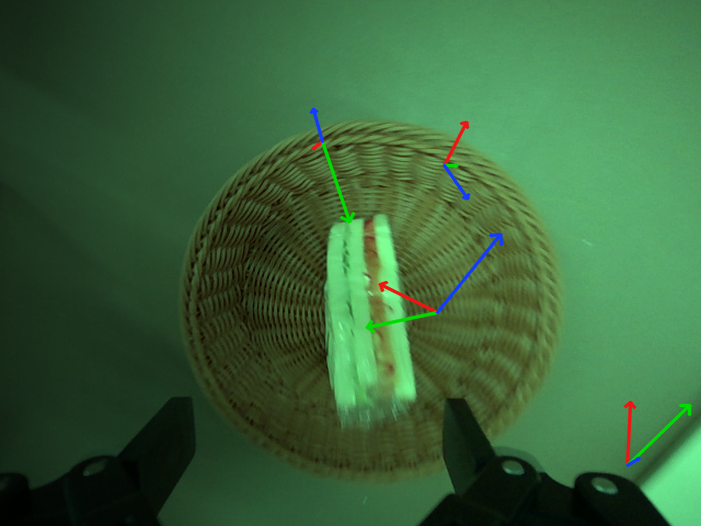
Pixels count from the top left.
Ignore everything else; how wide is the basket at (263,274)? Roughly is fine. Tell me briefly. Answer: Somewhere near 0.29 metres.
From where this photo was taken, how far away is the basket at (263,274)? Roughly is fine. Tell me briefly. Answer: Roughly 0.37 metres from the viewpoint.
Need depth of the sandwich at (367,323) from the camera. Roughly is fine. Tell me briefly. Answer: 0.28 metres or so.
